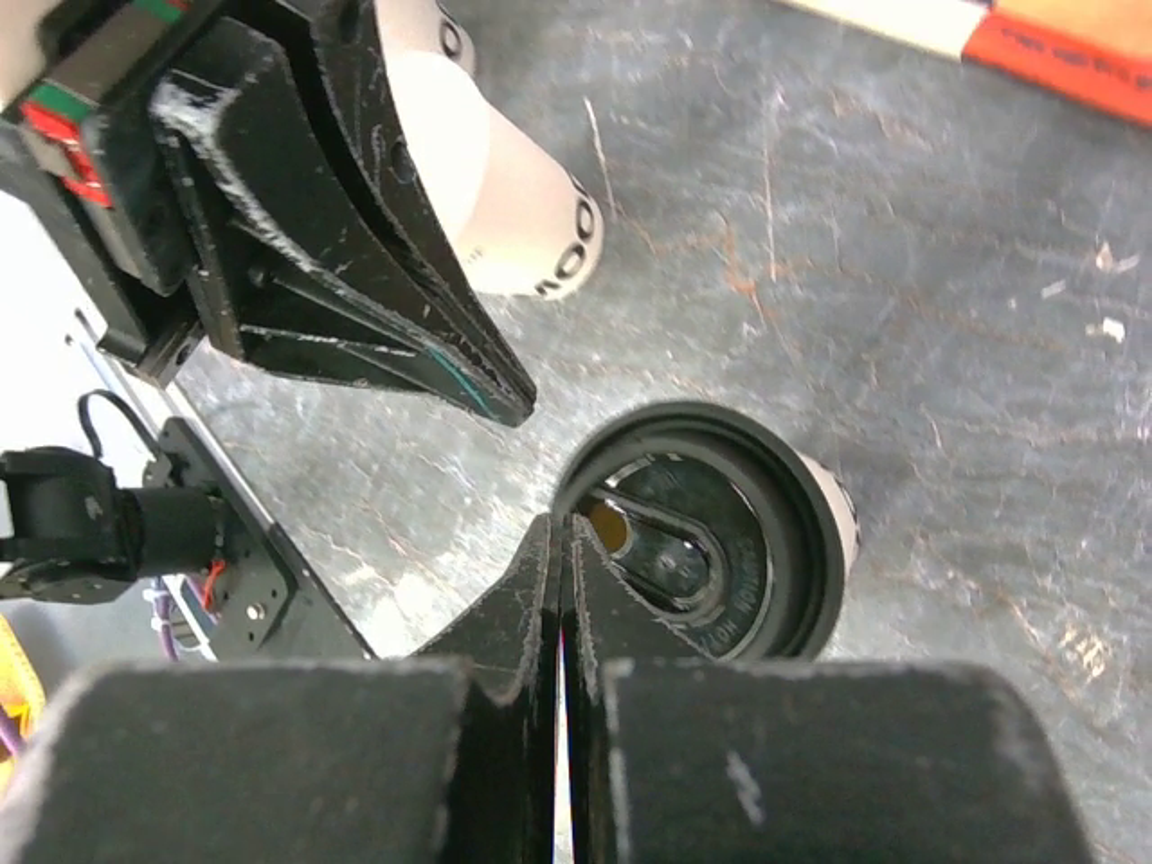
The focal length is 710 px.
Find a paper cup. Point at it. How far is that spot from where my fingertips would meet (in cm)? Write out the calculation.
Where the fingertips would meet: pixel (563, 532), depth ≈ 14.9 cm
Paper cup: pixel (522, 224), depth ≈ 29.0 cm
Ahead = object depth - fingertip depth = 29.0 - 14.9 = 14.1 cm
Right of the fingertips ≈ -1.9 cm
Down from the fingertips ≈ -10.7 cm
Total distance = √(ahead² + right² + down²) = √(14.1² + (-1.9)² + (-10.7)²) = 17.8 cm
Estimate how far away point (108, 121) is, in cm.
10.2
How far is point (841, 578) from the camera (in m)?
0.18
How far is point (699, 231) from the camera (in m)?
0.33
